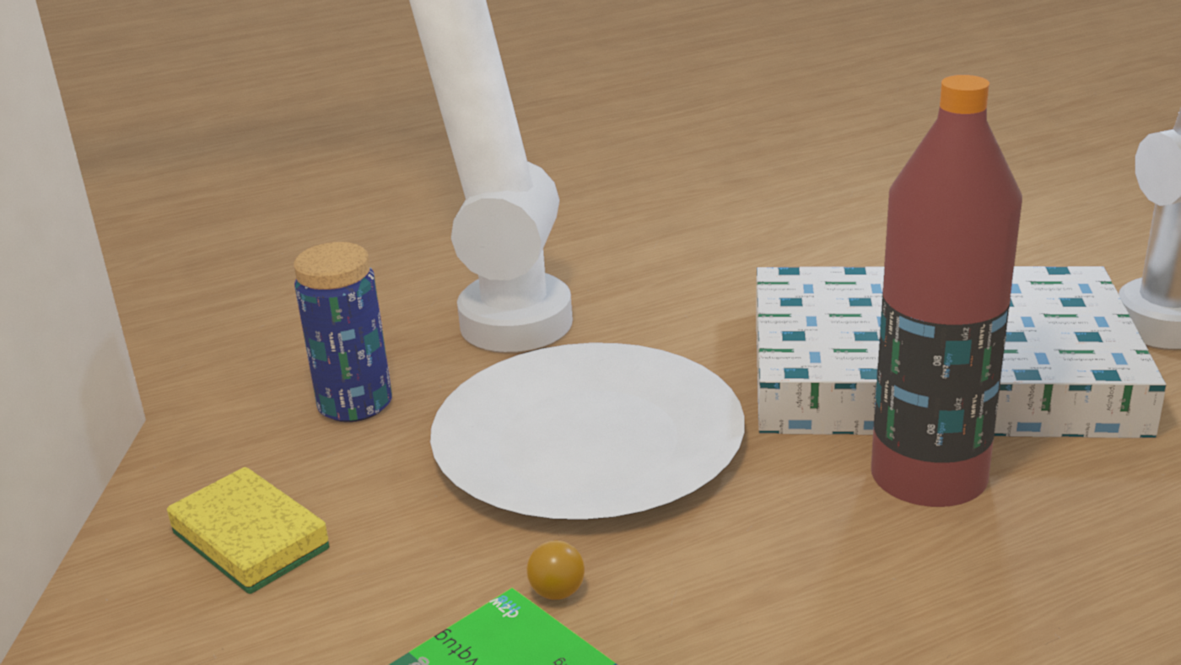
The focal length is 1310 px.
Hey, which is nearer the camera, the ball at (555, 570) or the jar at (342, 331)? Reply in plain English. Of the ball at (555, 570) and the jar at (342, 331), the shallower in depth is the ball.
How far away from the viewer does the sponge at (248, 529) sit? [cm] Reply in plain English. Measured from the camera, the sponge at (248, 529) is 94.9 centimeters away.
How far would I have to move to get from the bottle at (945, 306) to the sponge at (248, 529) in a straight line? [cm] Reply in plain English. The 3D distance between the bottle at (945, 306) and the sponge at (248, 529) comes to 51.7 centimeters.
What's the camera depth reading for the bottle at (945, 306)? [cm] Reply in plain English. In this image, the depth of the bottle at (945, 306) is roughly 88.7 centimeters.
